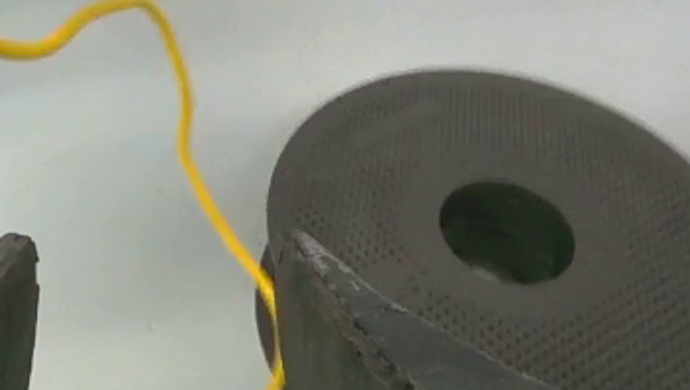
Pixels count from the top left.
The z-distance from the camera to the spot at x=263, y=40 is 21.0 inches.
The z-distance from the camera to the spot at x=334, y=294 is 4.4 inches.
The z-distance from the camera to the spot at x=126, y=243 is 16.2 inches.
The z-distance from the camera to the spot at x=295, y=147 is 15.0 inches.
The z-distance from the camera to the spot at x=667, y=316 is 14.0 inches.
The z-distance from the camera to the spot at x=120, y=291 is 15.5 inches.
